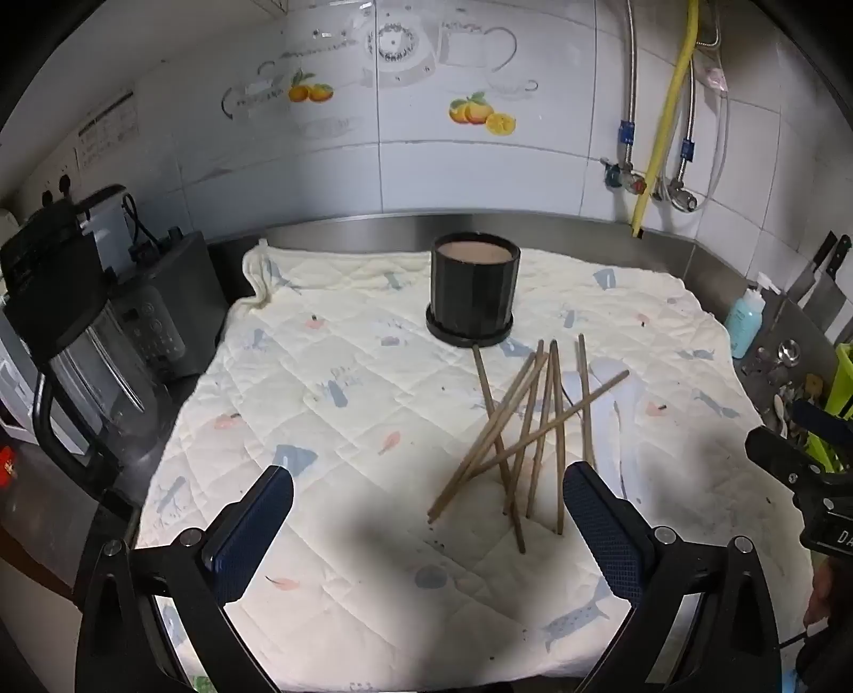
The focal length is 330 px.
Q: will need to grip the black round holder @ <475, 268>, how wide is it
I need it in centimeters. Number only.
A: 9.4
